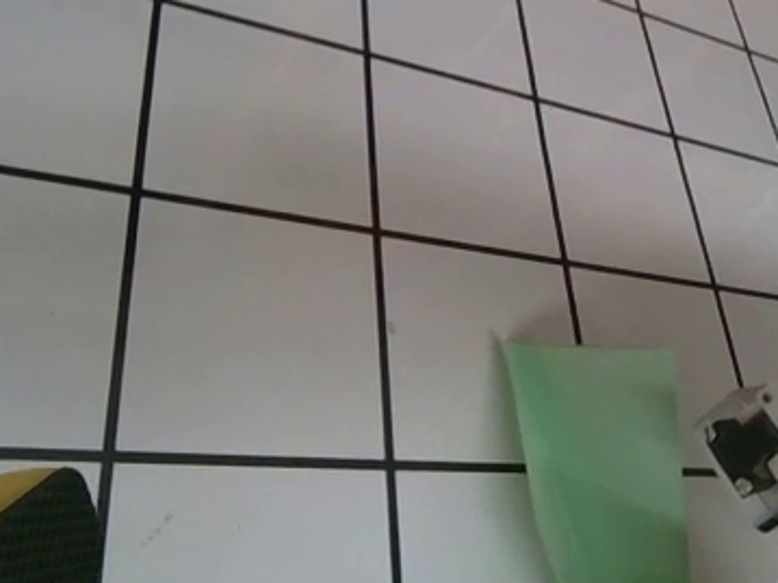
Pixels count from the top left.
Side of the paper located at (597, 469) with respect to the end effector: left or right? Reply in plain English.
In the photo, the paper located at (597, 469) is found to the right of the gripper.
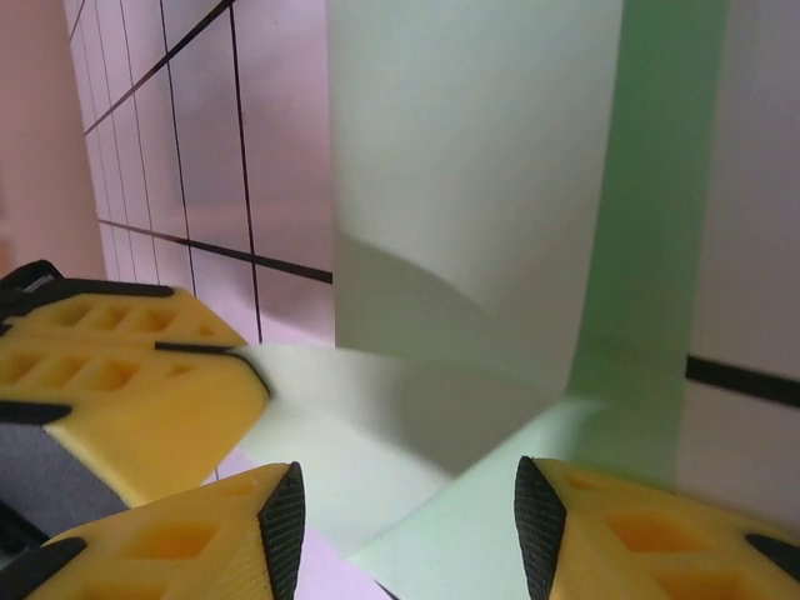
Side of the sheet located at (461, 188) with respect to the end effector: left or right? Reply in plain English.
In the photo, the sheet located at (461, 188) is found to the right of the gripper.
